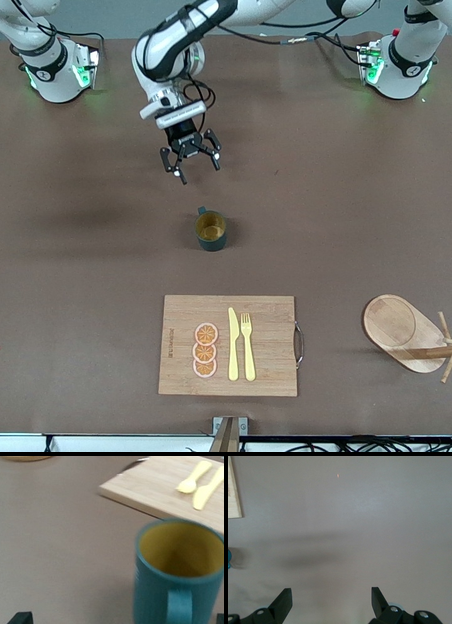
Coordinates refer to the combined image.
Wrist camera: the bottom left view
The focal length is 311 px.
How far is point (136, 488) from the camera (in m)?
0.52
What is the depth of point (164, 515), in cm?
46.6
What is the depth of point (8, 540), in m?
0.40
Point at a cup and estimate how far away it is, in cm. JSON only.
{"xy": [181, 583], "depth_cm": 23.2}
